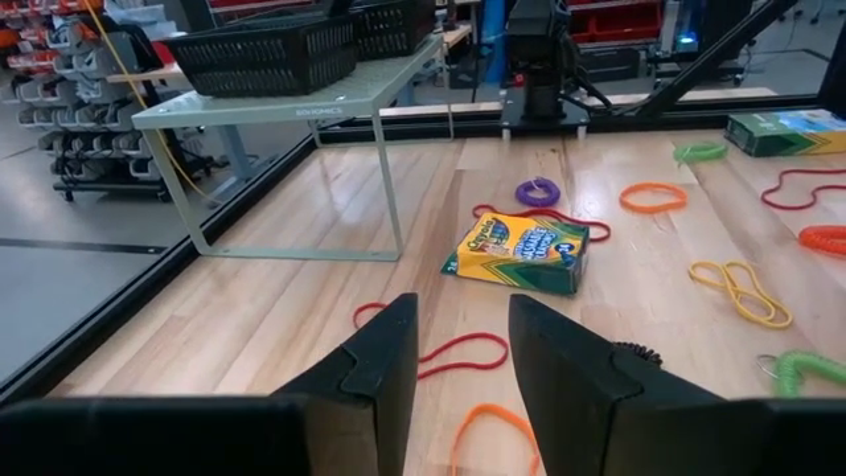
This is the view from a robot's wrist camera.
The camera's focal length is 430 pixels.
Would the black basket @ (278, 57) sit on the left once the photo is rotated through 180 degrees?
a. no
b. yes
a

Which gripper side, right or left, should face away from the purple coil for a sideways push, as the camera sees it?
a. left
b. right
a

Suppose two grippers wait at opposite side edges of the image. Which one, right or left, has the shorter reach to the black basket @ (278, 57)?
a. left
b. right
a

